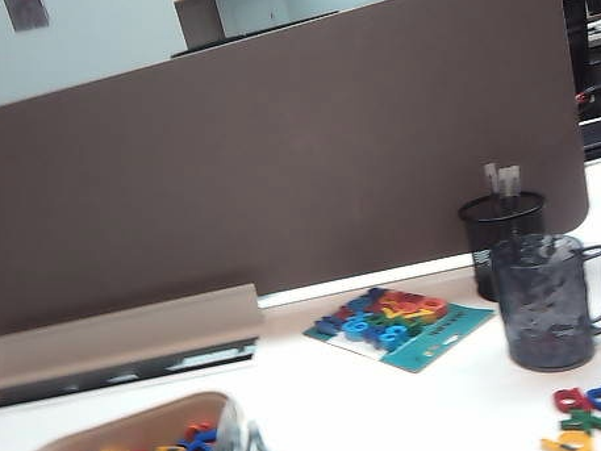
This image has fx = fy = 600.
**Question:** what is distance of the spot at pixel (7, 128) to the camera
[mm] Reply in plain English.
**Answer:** The distance from the camera to the spot at pixel (7, 128) is 747 mm.

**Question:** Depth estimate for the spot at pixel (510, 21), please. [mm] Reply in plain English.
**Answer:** The spot at pixel (510, 21) appears at a camera distance of 666 mm.

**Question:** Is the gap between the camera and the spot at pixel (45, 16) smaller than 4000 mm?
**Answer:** Yes

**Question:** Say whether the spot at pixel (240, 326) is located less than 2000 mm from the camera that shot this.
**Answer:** Yes

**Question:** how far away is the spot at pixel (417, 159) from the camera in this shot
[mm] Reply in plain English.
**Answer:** The spot at pixel (417, 159) lies at roughly 722 mm from the camera.

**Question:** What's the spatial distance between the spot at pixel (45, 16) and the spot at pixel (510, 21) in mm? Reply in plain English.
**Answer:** Measured in 3D, the distance from the spot at pixel (45, 16) to the spot at pixel (510, 21) is 2336 mm.

